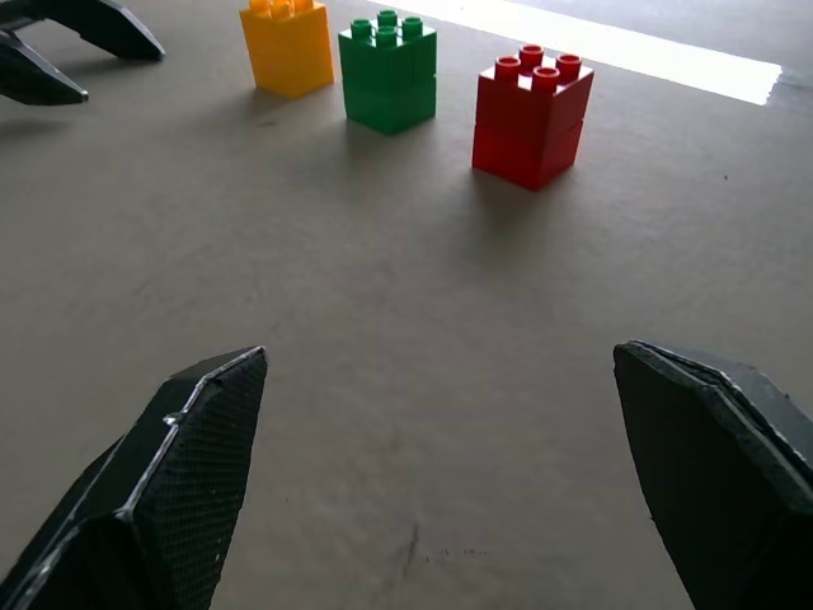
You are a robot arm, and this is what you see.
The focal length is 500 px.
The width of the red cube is 4.5 cm.
